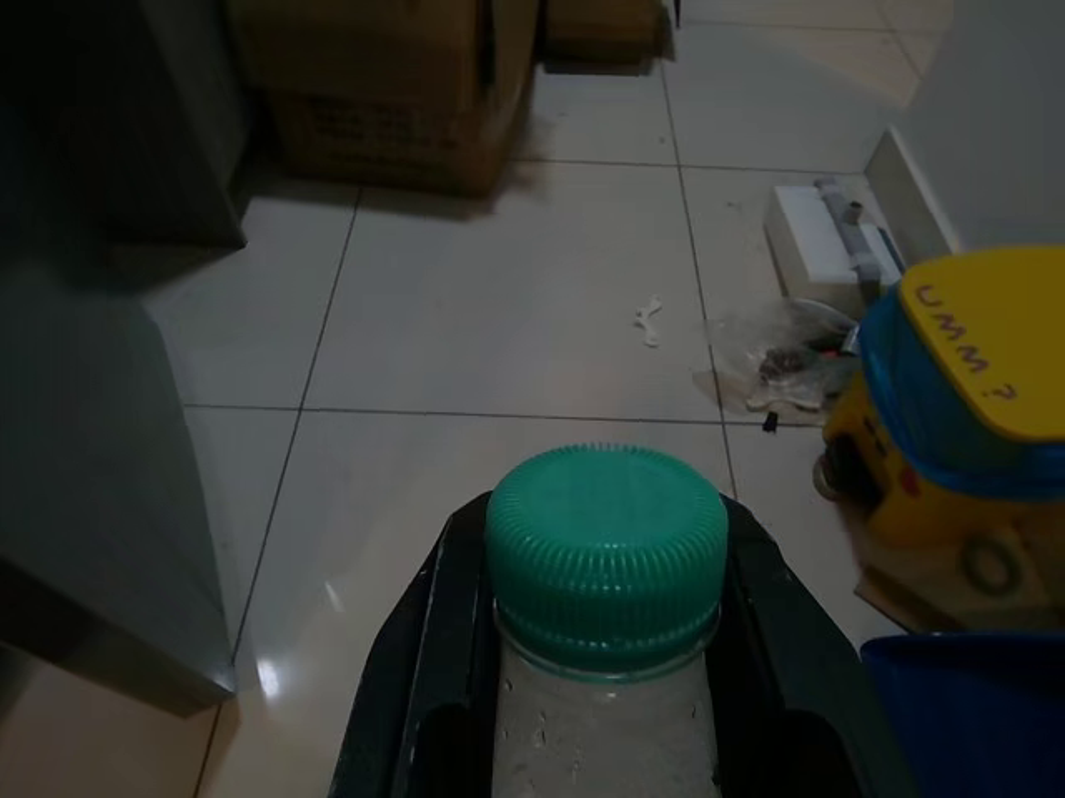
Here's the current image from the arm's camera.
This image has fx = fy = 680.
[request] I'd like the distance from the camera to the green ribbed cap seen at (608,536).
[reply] 6.7 centimeters
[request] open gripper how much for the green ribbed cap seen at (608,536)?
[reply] 2.6 centimeters
